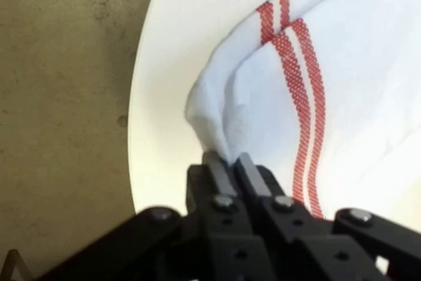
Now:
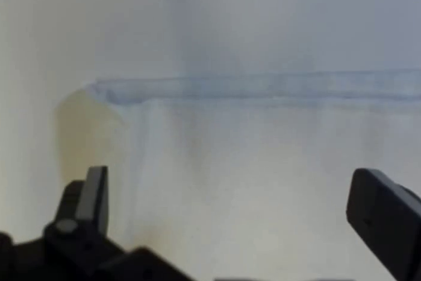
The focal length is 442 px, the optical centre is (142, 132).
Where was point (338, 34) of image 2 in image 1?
out of view
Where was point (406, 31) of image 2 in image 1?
out of view
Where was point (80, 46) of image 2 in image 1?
out of view
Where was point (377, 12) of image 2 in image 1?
out of view
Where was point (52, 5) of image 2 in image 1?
out of view
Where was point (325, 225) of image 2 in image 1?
out of view
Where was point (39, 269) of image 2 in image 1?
on the gripper
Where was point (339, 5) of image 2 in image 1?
out of view
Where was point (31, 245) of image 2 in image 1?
on the gripper
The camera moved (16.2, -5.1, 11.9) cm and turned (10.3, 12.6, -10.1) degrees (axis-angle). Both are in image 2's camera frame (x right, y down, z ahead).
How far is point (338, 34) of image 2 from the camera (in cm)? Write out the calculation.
In image 1: out of view, so can't triangulate
Depth ≈ 22.8 cm
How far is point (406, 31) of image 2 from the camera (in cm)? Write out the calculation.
In image 1: out of view, so can't triangulate
Depth ≈ 22.8 cm
